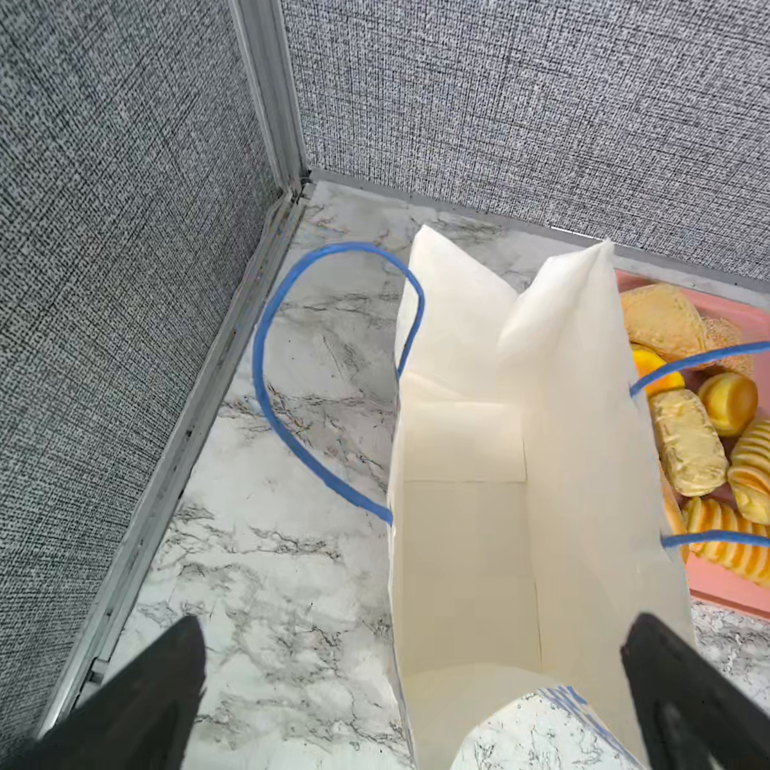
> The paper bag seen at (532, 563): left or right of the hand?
Right
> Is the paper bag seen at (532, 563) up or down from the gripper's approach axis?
Down
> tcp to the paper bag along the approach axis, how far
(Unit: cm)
27.0 cm
